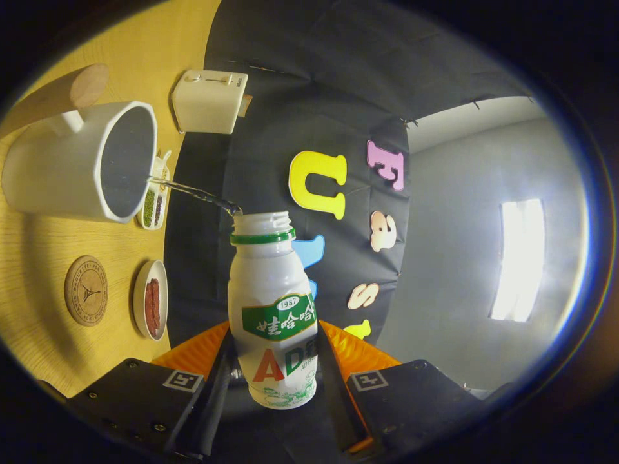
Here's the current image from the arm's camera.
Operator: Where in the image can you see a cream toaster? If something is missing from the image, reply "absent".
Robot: [210, 101]
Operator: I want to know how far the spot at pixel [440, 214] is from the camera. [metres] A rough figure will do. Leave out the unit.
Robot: 1.92
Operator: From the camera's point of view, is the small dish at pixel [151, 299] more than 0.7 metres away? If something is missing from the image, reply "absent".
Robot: no
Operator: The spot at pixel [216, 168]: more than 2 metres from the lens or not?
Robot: no
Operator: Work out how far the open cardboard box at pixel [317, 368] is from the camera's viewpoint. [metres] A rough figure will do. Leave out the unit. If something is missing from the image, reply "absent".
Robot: absent
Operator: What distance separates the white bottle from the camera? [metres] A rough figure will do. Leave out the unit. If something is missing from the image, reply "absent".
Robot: 0.10
